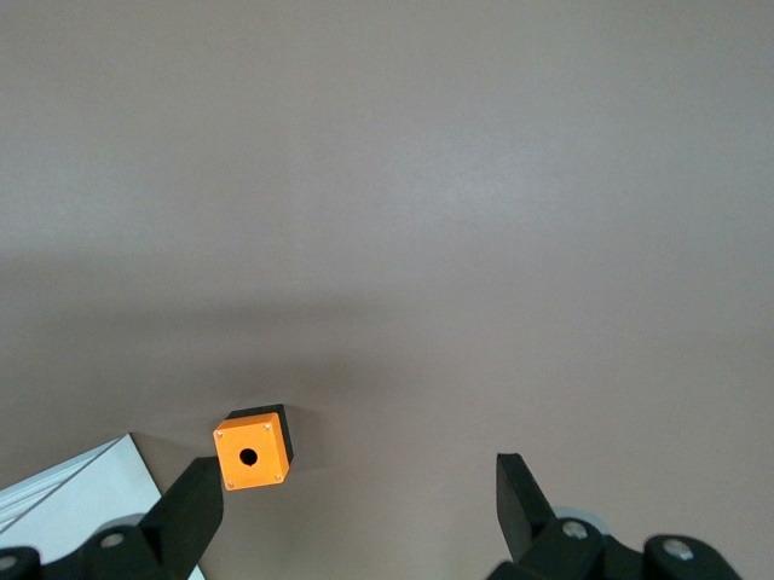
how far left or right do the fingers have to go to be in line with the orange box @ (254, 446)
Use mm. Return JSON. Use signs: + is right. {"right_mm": -146}
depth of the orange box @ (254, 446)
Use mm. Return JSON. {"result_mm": 554}
